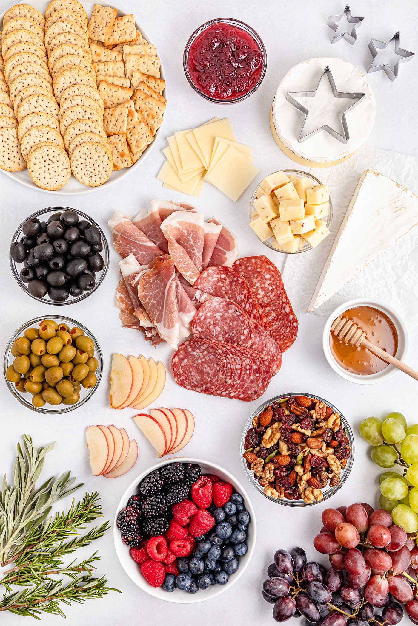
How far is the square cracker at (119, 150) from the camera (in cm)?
86.5
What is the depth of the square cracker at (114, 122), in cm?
86.0
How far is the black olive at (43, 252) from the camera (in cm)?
80.2
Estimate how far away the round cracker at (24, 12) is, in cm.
84.1
